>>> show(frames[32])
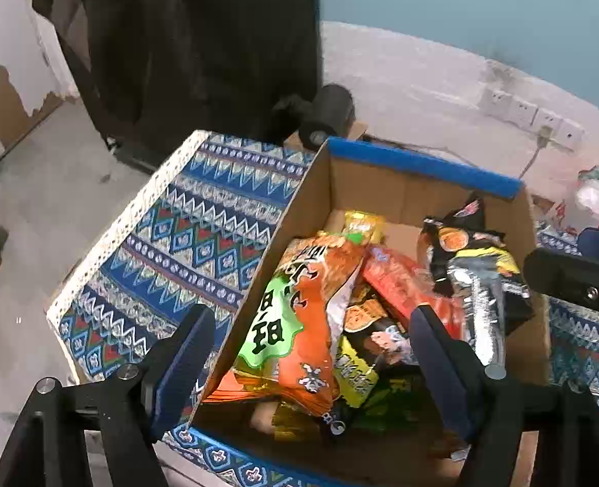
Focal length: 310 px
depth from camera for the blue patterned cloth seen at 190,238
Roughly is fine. 0.40 metres.
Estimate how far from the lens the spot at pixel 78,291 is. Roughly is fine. 0.33 metres.
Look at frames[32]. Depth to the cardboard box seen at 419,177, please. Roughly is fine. 0.31 metres.
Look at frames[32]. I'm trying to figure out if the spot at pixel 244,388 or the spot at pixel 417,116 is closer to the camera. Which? The spot at pixel 244,388.
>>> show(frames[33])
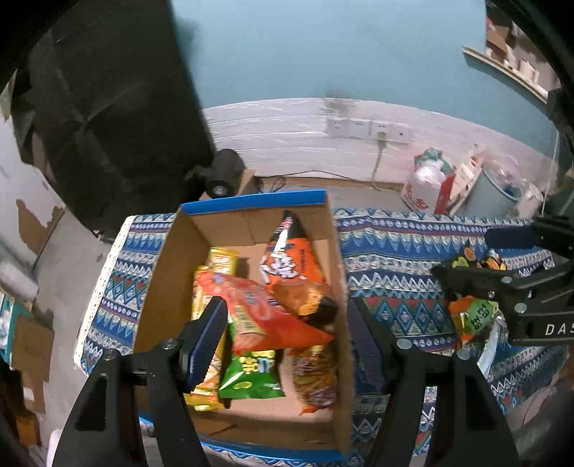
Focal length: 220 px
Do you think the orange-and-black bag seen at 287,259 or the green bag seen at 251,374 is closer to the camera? The green bag.
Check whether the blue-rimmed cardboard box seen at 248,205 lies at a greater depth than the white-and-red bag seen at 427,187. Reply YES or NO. NO.
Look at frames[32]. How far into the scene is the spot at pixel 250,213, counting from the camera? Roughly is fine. 0.41 metres.
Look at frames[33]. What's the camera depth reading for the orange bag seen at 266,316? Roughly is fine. 0.19 metres.
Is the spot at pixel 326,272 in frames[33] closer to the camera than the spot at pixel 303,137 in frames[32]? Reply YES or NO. YES.
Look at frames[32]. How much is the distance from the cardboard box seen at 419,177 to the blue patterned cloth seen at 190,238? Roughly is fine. 0.29 metres.
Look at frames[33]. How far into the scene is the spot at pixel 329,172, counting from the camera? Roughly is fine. 0.93 metres.
